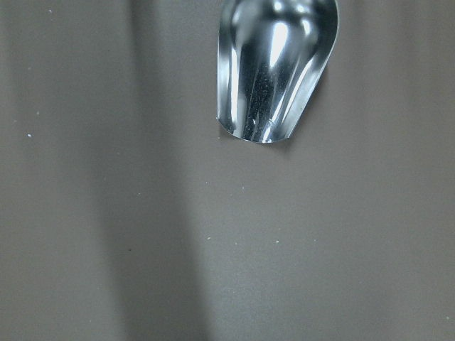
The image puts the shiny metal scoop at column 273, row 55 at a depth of 28.8 centimeters.
